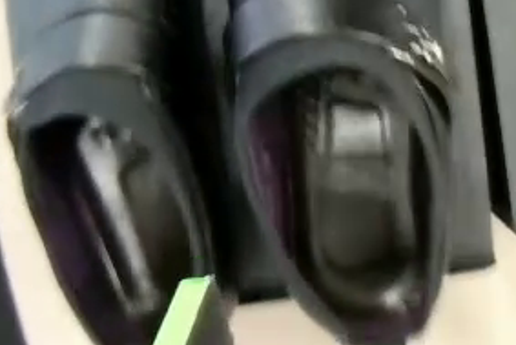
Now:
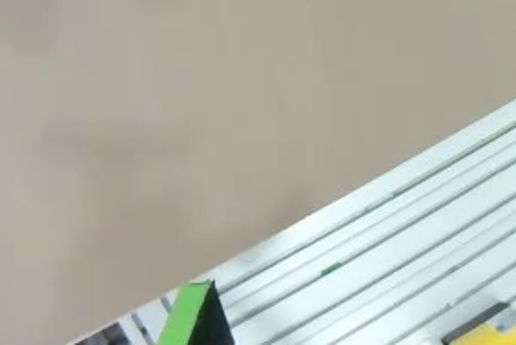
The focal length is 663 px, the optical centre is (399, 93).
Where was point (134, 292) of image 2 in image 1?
out of view
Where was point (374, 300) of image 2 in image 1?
out of view
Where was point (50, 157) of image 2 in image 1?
out of view
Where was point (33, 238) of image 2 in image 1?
out of view
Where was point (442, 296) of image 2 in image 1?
out of view
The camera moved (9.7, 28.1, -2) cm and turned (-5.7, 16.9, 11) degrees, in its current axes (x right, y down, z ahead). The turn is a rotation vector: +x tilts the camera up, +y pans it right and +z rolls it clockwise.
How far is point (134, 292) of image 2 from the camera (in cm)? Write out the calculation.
In image 1: out of view, so can't triangulate
Estimated depth: about 38.5 cm
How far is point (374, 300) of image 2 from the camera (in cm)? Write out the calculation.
In image 1: out of view, so can't triangulate
Estimated depth: about 58.0 cm
